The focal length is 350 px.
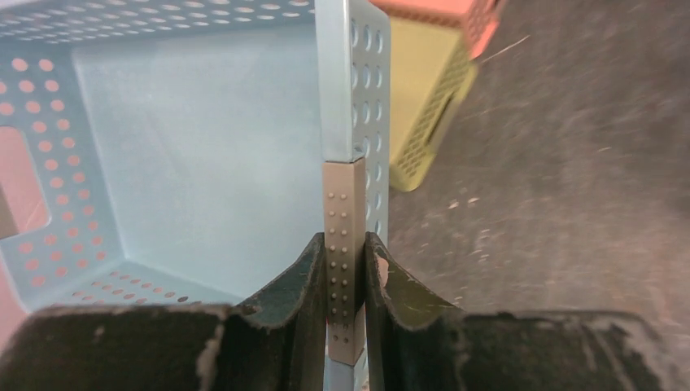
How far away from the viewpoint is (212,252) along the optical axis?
258mm

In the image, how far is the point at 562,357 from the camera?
3.1 centimetres

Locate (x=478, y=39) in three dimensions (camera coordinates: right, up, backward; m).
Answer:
(0.181, 0.221, -0.492)

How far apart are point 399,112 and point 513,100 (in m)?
0.161

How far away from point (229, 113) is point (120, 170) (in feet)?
0.434

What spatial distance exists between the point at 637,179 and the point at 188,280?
47.0 cm

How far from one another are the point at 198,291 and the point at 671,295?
45.0 centimetres

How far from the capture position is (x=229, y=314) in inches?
1.43

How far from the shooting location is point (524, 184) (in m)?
0.435

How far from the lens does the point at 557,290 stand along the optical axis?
1.289 ft

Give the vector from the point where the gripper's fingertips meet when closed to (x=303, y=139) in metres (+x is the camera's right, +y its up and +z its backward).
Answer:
(-0.025, 0.051, -0.052)

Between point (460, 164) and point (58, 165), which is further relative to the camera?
point (460, 164)

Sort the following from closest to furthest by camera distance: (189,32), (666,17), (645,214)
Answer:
(189,32)
(645,214)
(666,17)

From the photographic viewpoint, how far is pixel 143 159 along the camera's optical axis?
266mm

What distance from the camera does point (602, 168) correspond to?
1.331 ft

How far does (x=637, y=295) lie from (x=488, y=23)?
1.262ft

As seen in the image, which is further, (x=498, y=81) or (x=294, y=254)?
(x=498, y=81)

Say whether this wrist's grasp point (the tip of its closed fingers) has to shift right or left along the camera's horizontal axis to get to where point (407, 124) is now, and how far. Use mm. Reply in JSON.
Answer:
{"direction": "right", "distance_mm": 71}

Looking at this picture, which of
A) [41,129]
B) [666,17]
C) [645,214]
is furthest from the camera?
[666,17]

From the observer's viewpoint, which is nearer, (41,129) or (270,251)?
(270,251)

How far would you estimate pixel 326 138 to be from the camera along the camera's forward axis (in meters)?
0.116

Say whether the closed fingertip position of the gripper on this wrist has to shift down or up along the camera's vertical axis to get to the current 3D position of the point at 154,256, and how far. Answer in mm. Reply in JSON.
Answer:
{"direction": "down", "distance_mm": 31}

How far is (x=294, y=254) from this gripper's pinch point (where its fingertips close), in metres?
0.090

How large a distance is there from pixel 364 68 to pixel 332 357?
0.108m

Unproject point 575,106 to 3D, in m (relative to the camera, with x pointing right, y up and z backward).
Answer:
(0.280, 0.112, -0.434)

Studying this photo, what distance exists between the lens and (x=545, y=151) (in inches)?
17.11

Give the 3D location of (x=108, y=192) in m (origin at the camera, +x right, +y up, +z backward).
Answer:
(-0.206, 0.003, -0.298)
